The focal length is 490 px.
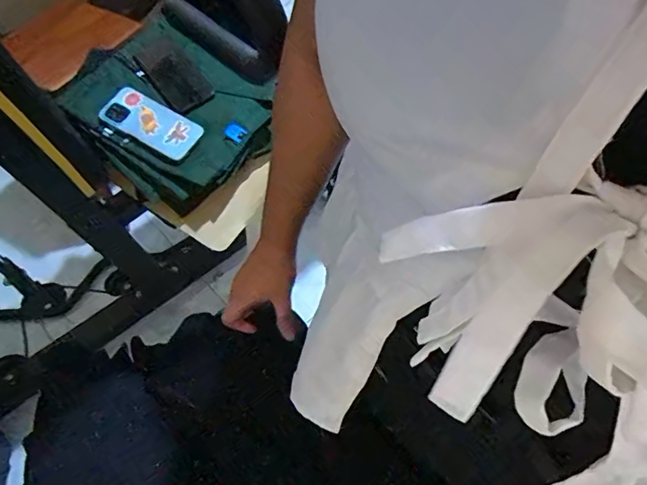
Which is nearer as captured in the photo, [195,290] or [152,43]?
[152,43]

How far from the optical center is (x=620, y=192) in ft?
0.409

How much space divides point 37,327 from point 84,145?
27.35 inches

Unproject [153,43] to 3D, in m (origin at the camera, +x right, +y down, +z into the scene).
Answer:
(-0.314, -0.369, 0.890)

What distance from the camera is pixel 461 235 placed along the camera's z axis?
147mm

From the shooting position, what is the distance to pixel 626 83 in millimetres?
114

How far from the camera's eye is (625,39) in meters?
0.114

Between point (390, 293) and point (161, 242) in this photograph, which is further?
point (161, 242)

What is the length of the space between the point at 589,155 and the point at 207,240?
2.563ft

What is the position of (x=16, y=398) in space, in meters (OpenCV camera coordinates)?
(-0.723, 0.366, 1.167)

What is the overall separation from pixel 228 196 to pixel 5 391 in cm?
76.8

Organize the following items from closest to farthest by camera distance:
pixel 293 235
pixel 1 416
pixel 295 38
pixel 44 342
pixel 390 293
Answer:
pixel 390 293, pixel 295 38, pixel 293 235, pixel 1 416, pixel 44 342

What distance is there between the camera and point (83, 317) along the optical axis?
134.3cm

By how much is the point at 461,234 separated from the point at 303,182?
40.2cm

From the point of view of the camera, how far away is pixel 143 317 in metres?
1.330

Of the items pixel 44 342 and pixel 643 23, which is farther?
pixel 44 342

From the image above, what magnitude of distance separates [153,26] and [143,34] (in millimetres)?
24

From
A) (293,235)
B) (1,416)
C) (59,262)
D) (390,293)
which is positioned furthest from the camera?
(59,262)

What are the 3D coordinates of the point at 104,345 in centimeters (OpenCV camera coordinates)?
(-57.2, 26.6, 128.8)

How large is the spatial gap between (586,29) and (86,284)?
1485 mm

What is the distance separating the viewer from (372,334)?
29.2 cm

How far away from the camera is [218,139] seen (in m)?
0.832

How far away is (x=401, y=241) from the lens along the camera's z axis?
162 mm
